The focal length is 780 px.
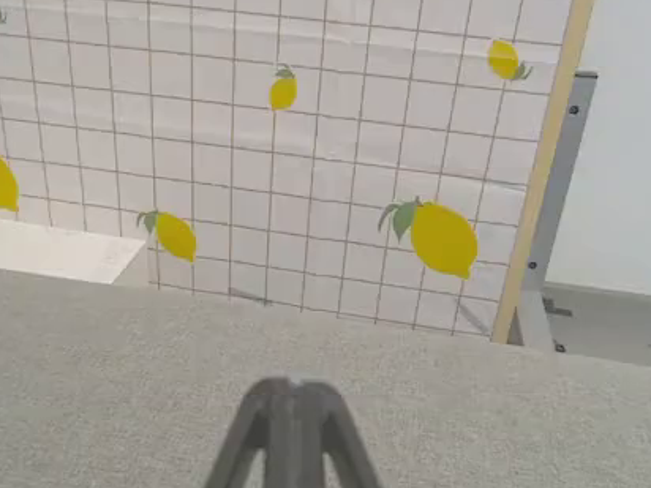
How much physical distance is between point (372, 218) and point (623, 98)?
32.7 centimetres

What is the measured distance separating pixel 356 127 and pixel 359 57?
2.75 inches

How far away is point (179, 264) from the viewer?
3.074 ft

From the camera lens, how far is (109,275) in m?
0.852

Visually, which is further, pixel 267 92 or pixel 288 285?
pixel 288 285

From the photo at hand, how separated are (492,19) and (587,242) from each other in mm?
372

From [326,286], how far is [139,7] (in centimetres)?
36.4

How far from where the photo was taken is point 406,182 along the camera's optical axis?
84.5cm

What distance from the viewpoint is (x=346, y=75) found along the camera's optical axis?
81.0 cm

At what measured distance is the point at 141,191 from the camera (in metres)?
0.904

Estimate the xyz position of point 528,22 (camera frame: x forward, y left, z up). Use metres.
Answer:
(0.761, -0.186, 0.202)

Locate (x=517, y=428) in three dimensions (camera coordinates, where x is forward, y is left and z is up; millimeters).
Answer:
(355, -87, -85)

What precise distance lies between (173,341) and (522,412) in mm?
176

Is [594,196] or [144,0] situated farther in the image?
[594,196]

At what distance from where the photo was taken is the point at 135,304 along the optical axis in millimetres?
429

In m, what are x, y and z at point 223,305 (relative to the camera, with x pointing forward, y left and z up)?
(0.438, 0.058, -0.035)

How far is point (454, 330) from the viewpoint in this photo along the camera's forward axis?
89.9 cm

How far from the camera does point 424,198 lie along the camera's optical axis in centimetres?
84.9

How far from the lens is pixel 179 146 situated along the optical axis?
0.872 meters

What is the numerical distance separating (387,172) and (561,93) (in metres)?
0.184
